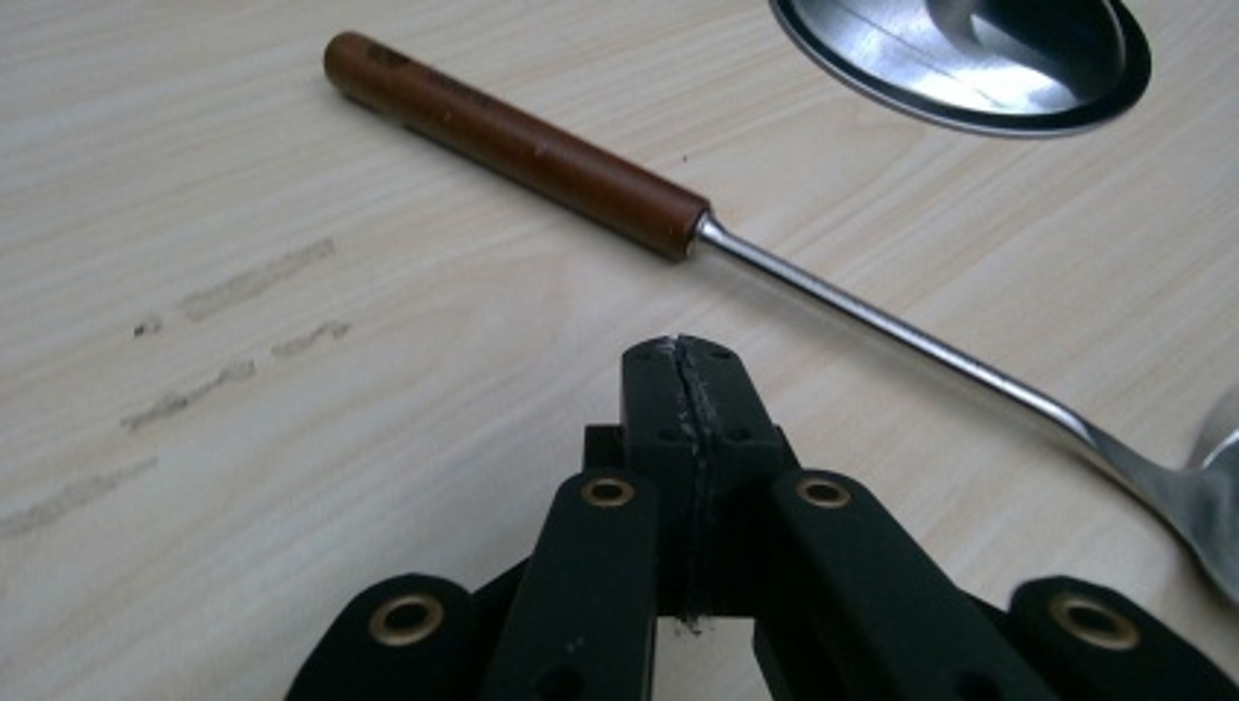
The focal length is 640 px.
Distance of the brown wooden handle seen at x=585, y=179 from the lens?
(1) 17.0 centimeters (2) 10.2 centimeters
1
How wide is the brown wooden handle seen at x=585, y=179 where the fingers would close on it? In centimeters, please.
1.8 centimeters
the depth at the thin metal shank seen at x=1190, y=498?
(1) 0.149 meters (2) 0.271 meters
1
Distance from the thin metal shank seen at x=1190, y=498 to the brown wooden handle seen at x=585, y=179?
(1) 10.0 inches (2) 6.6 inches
2
